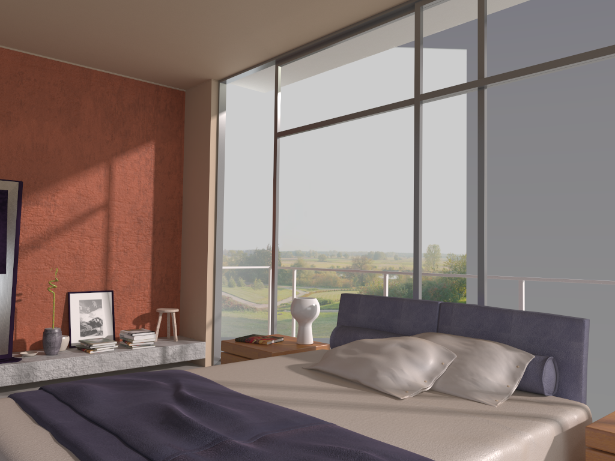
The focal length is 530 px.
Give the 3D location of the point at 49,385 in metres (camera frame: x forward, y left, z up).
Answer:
(2.55, 1.23, -0.74)

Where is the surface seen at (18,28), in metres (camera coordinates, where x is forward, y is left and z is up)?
(4.62, 2.50, 1.75)

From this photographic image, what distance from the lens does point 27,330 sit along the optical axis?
511 centimetres

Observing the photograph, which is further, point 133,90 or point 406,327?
point 133,90

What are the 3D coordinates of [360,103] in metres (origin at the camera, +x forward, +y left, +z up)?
(23.19, -2.31, 5.53)

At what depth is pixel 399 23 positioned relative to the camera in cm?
441

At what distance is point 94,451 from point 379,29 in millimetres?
3950

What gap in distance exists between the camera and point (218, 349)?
230 inches

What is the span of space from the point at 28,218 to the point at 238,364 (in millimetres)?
3132

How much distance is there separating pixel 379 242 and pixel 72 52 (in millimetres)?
18723

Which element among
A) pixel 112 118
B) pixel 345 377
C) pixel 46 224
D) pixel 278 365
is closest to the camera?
pixel 345 377

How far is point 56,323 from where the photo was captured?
5293 millimetres

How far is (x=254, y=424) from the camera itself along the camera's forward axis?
6.51ft

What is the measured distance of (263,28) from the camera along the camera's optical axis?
455 cm

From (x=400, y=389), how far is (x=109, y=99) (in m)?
4.60

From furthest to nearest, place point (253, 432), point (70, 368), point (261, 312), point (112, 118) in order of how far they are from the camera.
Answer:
point (261, 312), point (112, 118), point (70, 368), point (253, 432)

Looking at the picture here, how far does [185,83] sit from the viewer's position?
605cm

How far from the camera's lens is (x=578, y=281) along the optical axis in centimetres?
377

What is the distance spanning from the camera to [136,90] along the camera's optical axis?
591cm

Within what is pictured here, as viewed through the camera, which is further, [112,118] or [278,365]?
[112,118]

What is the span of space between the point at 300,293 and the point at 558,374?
20221 millimetres

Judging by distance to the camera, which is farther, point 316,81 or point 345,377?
point 316,81

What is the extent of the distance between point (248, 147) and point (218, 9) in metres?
18.8
